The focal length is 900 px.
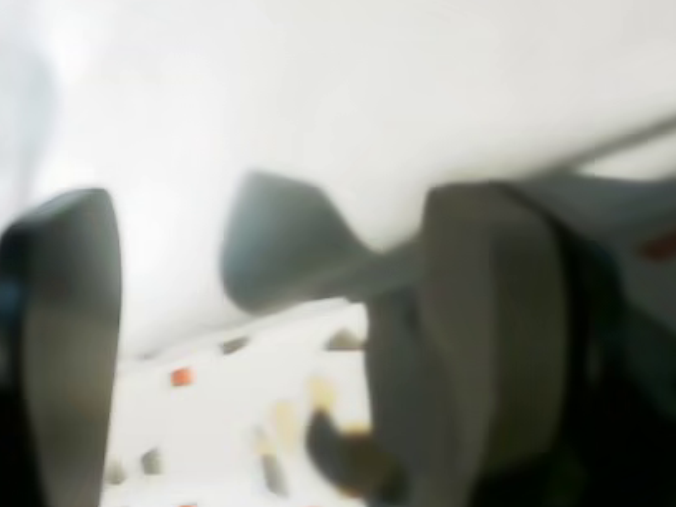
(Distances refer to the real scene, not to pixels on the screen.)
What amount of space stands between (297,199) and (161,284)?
44 mm

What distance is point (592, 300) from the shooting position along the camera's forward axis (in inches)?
3.31

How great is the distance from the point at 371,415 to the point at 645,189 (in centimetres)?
6.1

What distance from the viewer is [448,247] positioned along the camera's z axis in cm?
10.3

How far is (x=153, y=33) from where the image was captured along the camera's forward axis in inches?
8.11

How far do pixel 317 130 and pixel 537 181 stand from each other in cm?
4.7

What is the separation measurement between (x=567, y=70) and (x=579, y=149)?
0.013 meters

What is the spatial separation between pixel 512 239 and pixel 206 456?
0.121 metres

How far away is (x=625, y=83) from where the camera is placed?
0.449 feet

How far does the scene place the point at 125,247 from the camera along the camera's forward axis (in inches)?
8.19

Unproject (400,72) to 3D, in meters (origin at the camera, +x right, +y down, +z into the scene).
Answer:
(0.011, -0.032, 0.163)

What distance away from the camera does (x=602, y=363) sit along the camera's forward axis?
0.084m

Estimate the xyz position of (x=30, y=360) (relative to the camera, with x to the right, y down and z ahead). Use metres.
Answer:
(-0.030, 0.010, 0.085)

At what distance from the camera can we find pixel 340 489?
166 millimetres

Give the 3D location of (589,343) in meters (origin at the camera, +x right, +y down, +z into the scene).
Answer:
(0.023, 0.008, 0.083)

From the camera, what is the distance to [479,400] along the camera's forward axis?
0.290 feet

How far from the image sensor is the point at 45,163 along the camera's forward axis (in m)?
0.233
